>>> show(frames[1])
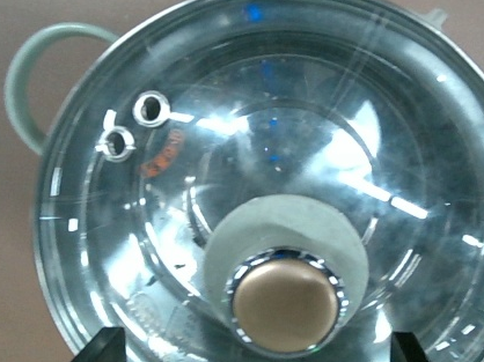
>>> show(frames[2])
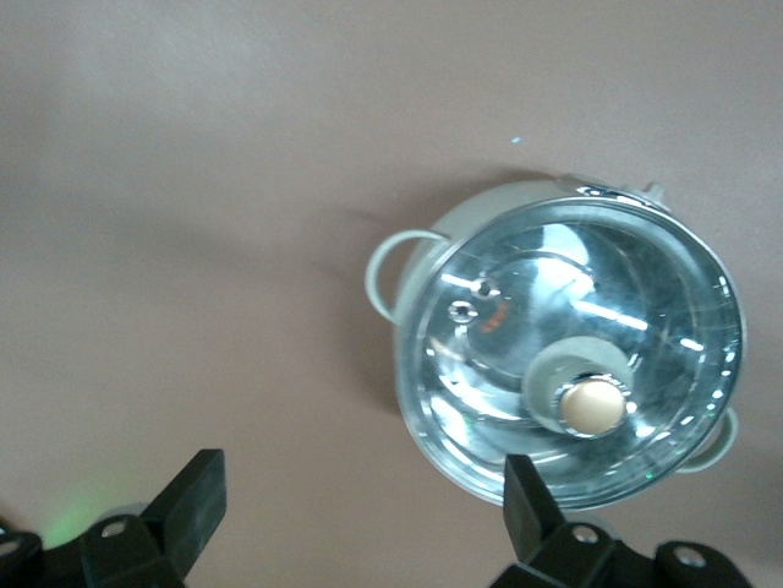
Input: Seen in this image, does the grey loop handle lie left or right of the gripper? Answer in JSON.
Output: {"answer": "right"}
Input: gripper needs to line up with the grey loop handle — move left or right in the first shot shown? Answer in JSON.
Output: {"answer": "left"}
